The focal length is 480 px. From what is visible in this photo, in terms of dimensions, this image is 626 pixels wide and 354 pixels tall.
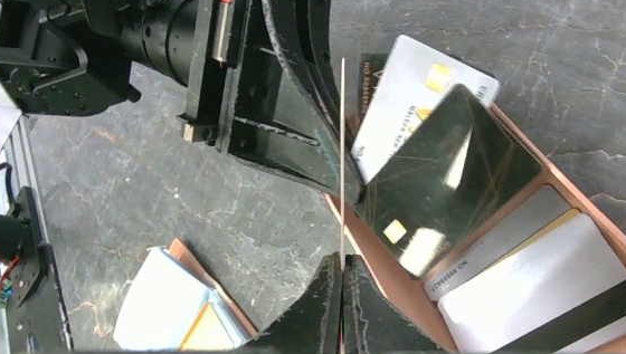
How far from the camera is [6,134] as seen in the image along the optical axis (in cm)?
91.1

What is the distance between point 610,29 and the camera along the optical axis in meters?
0.243

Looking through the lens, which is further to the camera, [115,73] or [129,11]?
[115,73]

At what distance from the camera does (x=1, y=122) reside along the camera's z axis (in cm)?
90.1

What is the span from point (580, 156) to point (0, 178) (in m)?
0.905

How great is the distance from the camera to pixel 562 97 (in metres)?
0.249

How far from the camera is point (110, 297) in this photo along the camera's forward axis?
0.499 metres

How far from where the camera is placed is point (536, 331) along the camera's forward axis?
210mm

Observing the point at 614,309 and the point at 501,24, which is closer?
the point at 614,309

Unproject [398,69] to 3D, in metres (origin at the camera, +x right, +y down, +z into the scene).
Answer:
(0.040, -0.050, 0.226)

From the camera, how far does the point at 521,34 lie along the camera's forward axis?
27.8cm

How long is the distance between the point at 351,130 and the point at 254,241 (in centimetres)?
15.4

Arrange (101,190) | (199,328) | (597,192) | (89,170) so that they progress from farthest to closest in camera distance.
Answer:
(89,170) → (101,190) → (199,328) → (597,192)

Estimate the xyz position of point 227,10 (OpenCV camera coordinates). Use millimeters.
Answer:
(-42, -82, 248)

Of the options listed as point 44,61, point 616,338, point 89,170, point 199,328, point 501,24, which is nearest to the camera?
point 616,338

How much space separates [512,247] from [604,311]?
0.051 meters

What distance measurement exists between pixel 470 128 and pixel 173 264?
0.894 feet

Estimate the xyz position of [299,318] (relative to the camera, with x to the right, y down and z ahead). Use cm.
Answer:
(-0.3, 2.7, 9.2)

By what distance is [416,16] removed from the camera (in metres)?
0.338

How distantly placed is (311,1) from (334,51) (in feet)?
0.404

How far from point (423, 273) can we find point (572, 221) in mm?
74

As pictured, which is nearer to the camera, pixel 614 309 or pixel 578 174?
pixel 614 309

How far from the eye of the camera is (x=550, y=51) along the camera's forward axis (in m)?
0.262
